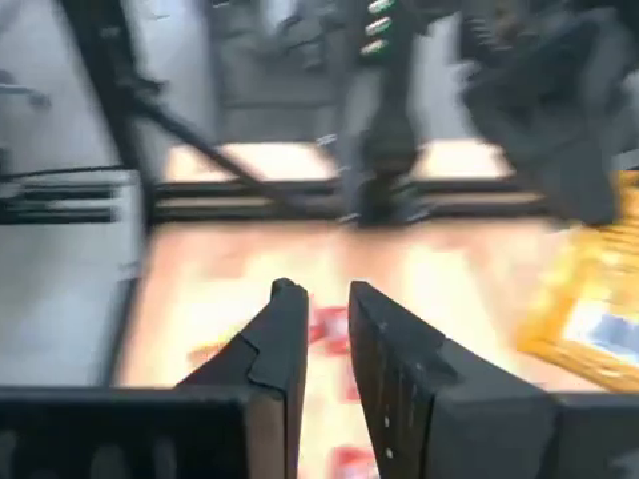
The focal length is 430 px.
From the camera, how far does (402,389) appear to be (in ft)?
0.238

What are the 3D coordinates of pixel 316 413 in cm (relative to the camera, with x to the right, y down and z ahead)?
(-0.5, 19.8, 49.4)

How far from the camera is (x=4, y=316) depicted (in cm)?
141.2

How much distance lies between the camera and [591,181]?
0.174 metres

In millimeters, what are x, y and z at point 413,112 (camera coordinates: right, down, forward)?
(120, -165, 573)

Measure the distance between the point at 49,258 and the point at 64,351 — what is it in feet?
1.393

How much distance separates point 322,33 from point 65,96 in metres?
1.429

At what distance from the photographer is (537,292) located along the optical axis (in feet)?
2.048

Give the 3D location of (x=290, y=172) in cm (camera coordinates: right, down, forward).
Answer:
(-5.2, -11.7, 75.0)

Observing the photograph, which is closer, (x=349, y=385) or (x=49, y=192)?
(x=349, y=385)

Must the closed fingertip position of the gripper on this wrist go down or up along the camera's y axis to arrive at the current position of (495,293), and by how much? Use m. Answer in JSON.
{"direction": "down", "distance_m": 0.056}

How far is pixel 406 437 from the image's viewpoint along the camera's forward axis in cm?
7.1

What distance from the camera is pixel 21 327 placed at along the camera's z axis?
138.9cm

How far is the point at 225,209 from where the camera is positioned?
66.8cm

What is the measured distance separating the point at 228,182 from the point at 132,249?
0.626 feet

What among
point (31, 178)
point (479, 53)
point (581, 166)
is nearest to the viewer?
point (581, 166)

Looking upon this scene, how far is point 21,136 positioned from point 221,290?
6.682 ft

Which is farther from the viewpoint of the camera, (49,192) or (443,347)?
(49,192)

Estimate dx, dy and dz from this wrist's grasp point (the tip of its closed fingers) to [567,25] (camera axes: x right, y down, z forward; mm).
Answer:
(96, -102, 67)

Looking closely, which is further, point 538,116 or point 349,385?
point 349,385

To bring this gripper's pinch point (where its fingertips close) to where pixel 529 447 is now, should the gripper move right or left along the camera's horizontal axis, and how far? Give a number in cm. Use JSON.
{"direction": "right", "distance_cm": 2.0}

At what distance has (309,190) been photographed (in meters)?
0.700

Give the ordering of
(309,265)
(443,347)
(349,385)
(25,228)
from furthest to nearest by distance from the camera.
1. (25,228)
2. (309,265)
3. (349,385)
4. (443,347)

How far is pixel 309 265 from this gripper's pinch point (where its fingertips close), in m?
0.518

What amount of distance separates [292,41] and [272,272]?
190.6 cm

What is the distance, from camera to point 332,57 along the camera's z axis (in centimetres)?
211.5

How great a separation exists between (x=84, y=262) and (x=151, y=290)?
3.942 ft
